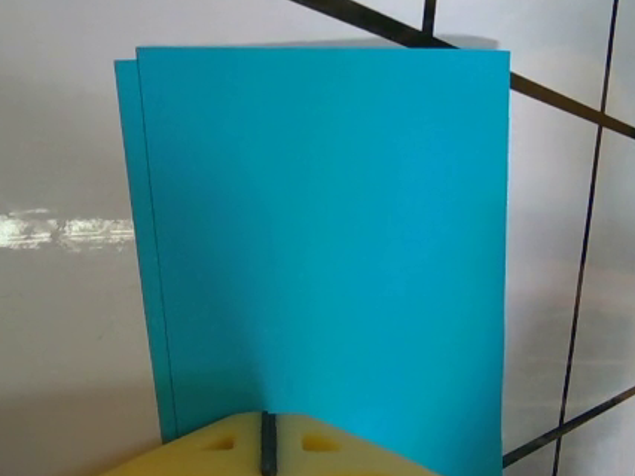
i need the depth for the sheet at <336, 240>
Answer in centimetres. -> about 10.3 cm
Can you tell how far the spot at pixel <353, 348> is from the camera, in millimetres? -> about 110 mm
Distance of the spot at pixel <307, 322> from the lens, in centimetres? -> about 10.0 cm
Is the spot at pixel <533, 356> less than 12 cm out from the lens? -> nope
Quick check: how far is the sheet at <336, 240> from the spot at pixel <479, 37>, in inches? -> about 2.4 in
